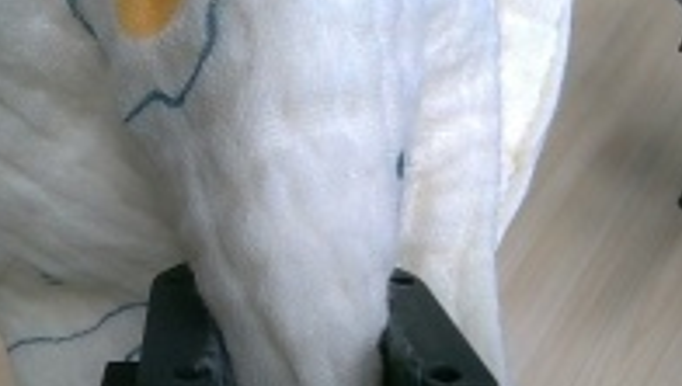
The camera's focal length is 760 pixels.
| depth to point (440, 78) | 0.11 m. |
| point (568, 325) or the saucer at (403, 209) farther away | No saucer in view. |
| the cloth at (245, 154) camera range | 0.08 m. |
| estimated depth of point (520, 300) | 0.35 m. |
